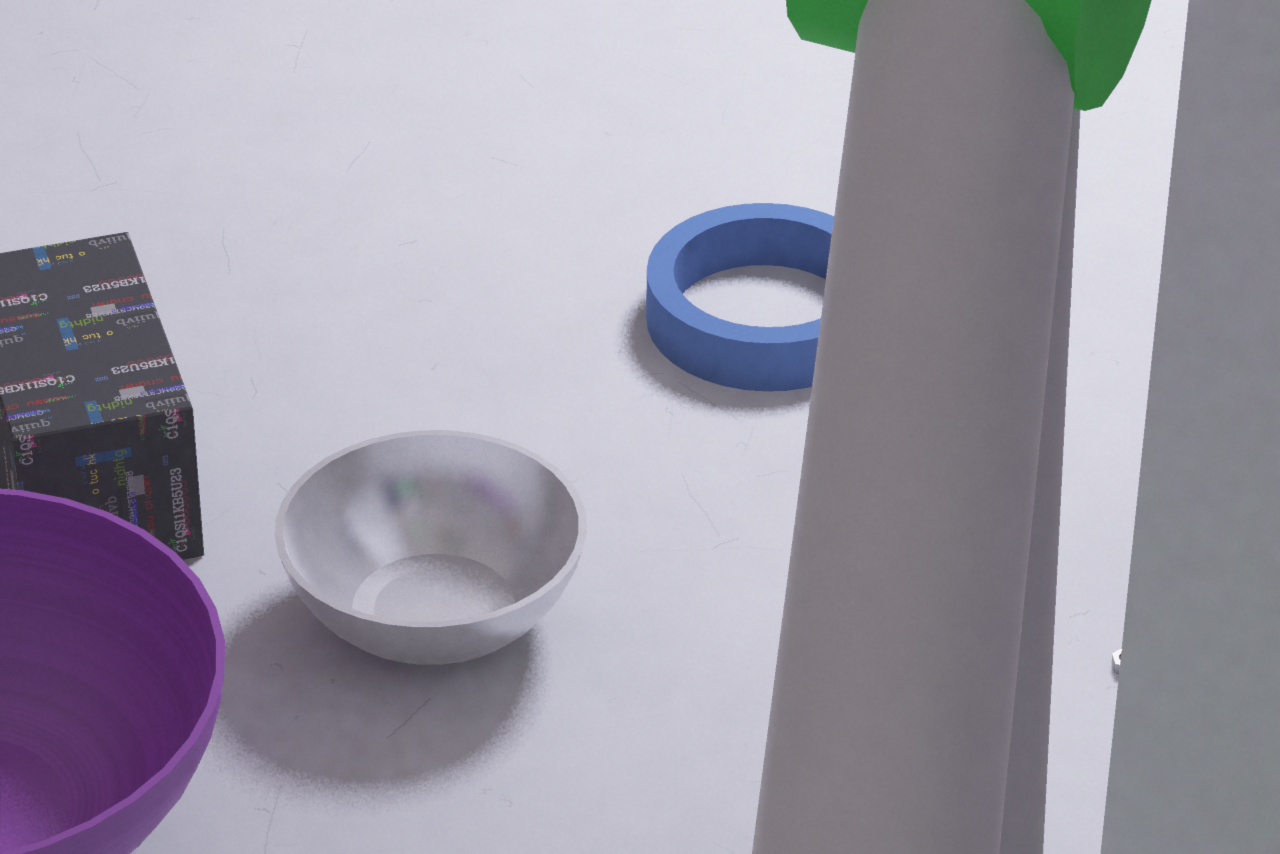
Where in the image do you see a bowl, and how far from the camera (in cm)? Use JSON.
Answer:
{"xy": [431, 543], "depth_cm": 154.4}

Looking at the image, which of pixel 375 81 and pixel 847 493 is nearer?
pixel 847 493

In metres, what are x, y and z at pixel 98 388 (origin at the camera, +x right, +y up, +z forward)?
(-0.201, 0.014, 1.513)

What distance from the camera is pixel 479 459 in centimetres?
154.0

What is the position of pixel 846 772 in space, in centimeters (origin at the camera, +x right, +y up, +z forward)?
(3.9, -6.5, 77.0)

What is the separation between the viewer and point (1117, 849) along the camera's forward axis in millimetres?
1301

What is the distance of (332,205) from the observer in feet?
5.689

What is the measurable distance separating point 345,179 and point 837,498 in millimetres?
969

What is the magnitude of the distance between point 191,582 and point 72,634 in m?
0.068

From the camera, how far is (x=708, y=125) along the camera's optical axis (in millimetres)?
1784

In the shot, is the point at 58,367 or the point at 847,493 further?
the point at 58,367

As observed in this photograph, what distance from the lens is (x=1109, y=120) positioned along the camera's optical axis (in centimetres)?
178.9

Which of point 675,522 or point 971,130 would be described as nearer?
point 971,130

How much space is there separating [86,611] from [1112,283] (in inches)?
18.54

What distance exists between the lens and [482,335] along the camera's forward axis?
166.1cm

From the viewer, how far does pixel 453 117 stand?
1788mm

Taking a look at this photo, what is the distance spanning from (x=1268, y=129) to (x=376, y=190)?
69.4 cm

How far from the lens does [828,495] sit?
805 millimetres
